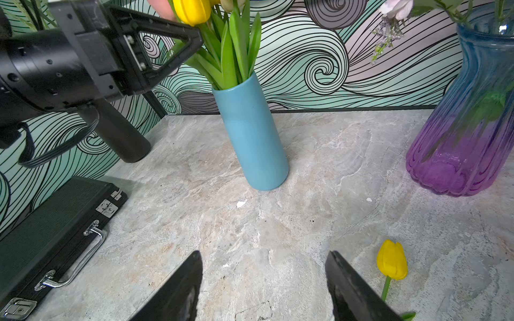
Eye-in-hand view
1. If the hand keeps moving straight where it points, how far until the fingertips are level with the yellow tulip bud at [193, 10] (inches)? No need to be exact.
about 6 inches
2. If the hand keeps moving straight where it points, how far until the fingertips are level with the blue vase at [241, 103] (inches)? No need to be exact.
about 8 inches
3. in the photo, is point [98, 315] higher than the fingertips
no
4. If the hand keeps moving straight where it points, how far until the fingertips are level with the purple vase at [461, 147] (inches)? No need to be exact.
about 6 inches
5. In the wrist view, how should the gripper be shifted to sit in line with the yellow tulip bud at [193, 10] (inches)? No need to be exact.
left 3 inches / up 5 inches
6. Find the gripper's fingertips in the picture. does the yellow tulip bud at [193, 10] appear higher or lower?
higher
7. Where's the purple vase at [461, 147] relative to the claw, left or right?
right
